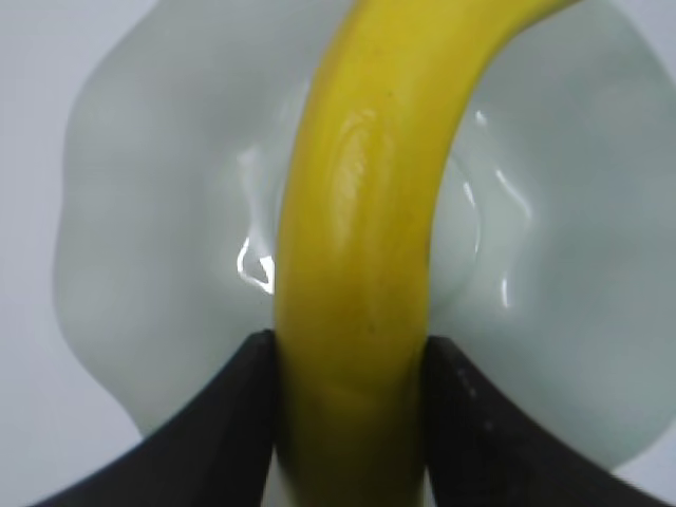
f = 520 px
[request] Of the surface at 306,285 and the plate at 160,211, which has the smaller depth?
[reply] The surface at 306,285 is closest.
[request] Compute the norm of the vector from the banana at 365,190 to the surface at 583,426. (in inches)
[reply] 4.9 inches or so.
[request] Length of the straight line joining the plate at 160,211 and the surface at 306,285 (inches)?
[reply] About 4.5 inches, straight-line.
[request] From the camera's point of view, is the surface at 399,483 or the surface at 612,111 farther away?
[reply] The surface at 612,111, by depth.
[request] Estimate the distance that separates the surface at 434,154 and the surface at 35,375. (in inches)
[reply] About 7.4 inches.
[request] What's the distance to the banana at 365,190 from the camera position (inches)?
[reply] Maybe 3.7 inches.
[request] Tell me how far into the scene the surface at 434,154 sits, measured from the camera. (in inches)
[reply] The depth is 3.9 inches.
[request] From this vantage point, how far off is the surface at 583,426 (inches)?
[reply] That's 6.6 inches.
